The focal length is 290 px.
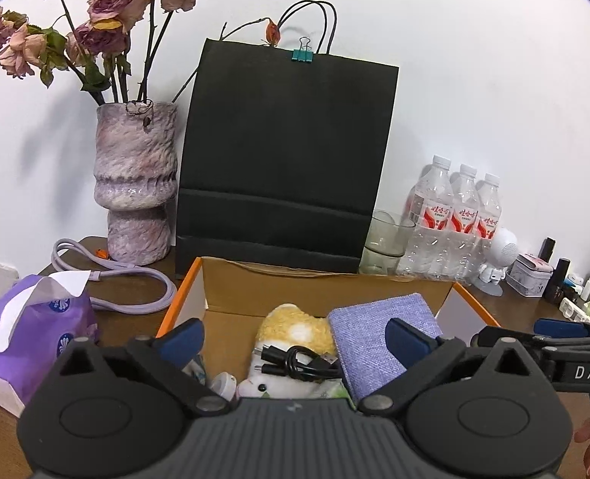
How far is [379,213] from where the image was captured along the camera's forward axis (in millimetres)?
489

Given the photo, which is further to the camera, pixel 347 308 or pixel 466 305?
pixel 466 305

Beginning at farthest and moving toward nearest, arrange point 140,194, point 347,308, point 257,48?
1. point 140,194
2. point 257,48
3. point 347,308

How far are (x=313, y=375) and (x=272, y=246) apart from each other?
0.212m

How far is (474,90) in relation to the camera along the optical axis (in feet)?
1.317

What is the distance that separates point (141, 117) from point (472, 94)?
1.796ft

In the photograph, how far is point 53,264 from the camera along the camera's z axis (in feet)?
1.034

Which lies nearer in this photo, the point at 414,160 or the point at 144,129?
the point at 144,129

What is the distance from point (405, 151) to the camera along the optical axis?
45.0 cm

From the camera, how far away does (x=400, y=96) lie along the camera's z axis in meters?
0.413

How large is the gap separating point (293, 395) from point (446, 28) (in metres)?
0.597

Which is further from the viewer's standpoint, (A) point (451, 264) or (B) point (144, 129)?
(A) point (451, 264)

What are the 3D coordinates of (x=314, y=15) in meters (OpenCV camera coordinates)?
(0.032, -0.364, 0.356)

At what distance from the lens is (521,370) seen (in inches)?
2.46

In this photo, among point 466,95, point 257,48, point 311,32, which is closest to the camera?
point 257,48

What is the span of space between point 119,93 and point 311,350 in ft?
1.334

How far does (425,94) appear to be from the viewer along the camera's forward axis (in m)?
0.410

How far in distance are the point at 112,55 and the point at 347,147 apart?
12.31 inches

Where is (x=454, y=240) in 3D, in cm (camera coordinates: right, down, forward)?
(28.7, -0.1, 45.7)

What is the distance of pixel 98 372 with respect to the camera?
0.196 ft

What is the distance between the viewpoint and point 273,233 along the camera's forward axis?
1.222 feet

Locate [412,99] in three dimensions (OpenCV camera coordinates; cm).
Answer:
(19.9, -24.0, 41.5)
